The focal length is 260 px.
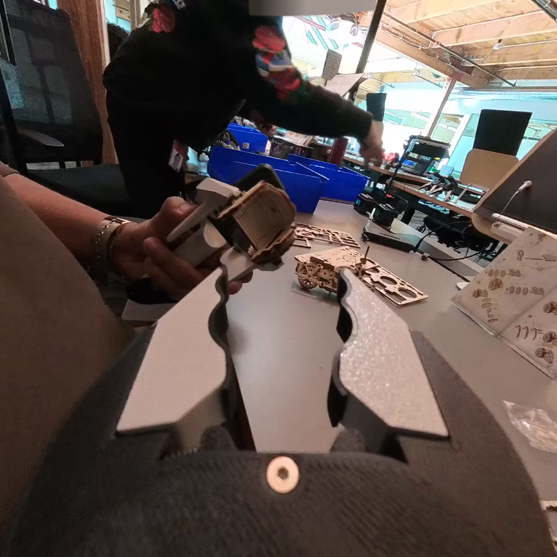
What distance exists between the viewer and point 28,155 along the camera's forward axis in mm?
1077

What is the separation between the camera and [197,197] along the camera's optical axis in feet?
0.712

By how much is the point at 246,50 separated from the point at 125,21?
549.5cm

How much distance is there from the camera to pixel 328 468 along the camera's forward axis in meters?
0.048

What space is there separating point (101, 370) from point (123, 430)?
0.165 metres

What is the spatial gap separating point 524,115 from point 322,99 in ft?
5.185

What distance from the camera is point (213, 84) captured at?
2.401ft

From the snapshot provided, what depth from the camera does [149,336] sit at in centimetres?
8.7

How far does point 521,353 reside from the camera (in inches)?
15.11

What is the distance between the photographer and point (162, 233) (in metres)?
0.248

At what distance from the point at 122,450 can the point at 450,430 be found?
0.073 meters

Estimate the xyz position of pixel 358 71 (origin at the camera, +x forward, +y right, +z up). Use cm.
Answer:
(161.7, 47.9, 120.5)

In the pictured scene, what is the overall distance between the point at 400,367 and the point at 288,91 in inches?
30.29

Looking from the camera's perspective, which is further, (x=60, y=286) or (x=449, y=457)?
(x=60, y=286)

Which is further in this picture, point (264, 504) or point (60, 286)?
point (60, 286)

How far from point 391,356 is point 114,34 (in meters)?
2.283

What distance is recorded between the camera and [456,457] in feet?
0.174

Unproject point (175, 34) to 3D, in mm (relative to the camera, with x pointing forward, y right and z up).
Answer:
(667, -240, 574)

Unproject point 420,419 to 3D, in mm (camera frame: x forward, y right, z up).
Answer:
(61, 34, -34)

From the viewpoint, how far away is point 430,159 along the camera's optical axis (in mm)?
2938
